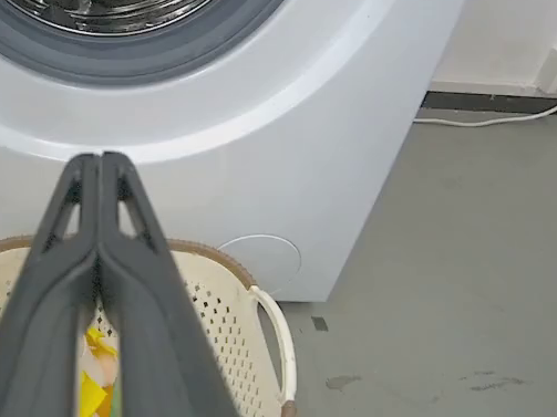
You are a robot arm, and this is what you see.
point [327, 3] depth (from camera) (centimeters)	48.5
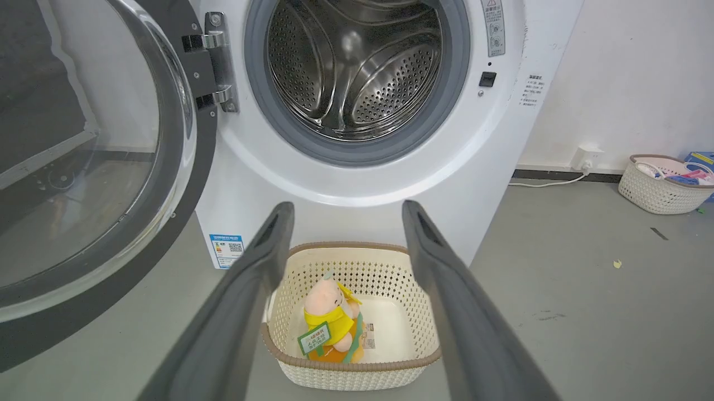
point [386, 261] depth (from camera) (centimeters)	58.3
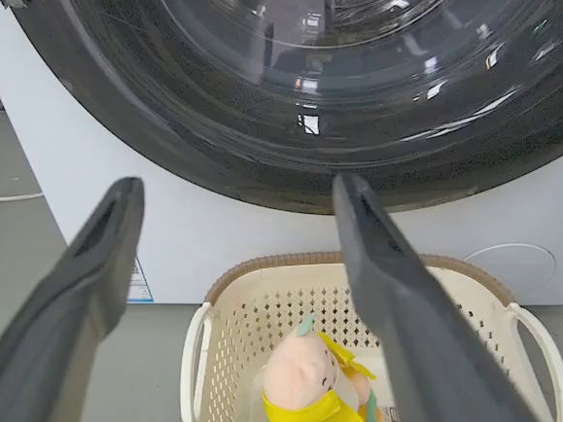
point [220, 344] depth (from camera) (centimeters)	48.3
